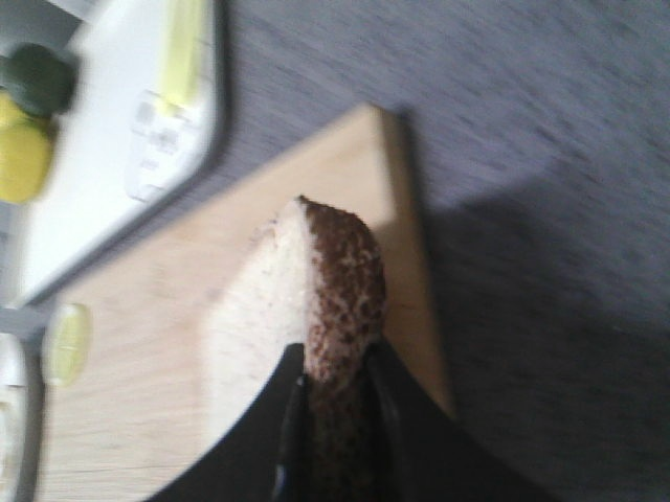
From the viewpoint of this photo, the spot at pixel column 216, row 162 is thirty-three centimetres away.
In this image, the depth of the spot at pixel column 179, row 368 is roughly twenty-seven centimetres.
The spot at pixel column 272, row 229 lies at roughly fifteen centimetres from the camera.
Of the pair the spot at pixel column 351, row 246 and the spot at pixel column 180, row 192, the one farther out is the spot at pixel column 180, row 192.
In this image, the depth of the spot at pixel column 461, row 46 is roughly twenty-one centimetres.
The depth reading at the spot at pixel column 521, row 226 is seventeen centimetres.
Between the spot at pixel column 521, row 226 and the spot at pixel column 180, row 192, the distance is twenty-four centimetres.
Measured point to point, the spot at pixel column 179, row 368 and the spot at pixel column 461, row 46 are twenty centimetres apart.
